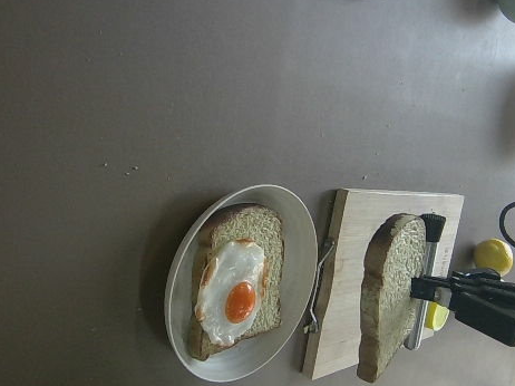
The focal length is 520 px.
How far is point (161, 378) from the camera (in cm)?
48.3
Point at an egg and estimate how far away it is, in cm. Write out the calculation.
Position in the image: (233, 280)
Edge pixels: (213, 343), (248, 239)
Apparent span = √((248 - 213)² + (343 - 239)²) = 110 px
True span ≈ 10.2 cm
Depth = focal length × true span / apparent span = 520 × 10.2 / 110 = 48.2 cm
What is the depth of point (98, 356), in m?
0.430
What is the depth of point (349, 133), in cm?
60.4
